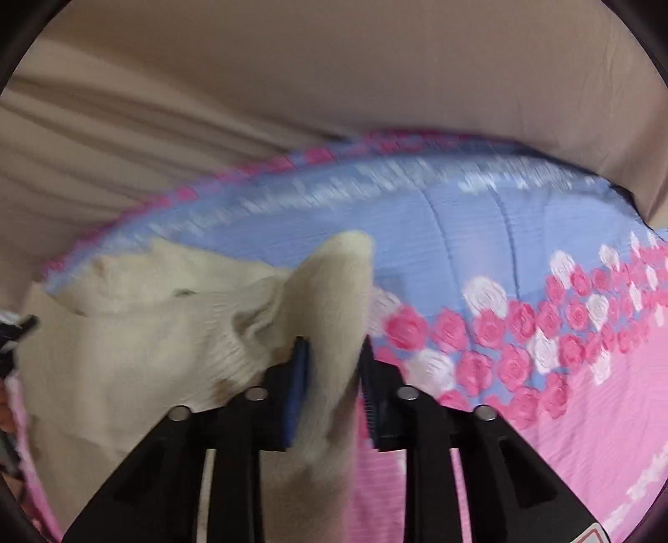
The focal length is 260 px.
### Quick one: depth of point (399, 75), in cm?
16.1 centimetres.

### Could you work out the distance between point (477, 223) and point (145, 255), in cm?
35.1 centimetres.

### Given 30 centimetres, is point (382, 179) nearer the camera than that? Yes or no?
Yes.

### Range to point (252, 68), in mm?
149 millimetres.

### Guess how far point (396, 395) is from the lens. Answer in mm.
77 millimetres.

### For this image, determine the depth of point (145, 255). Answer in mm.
238 millimetres.

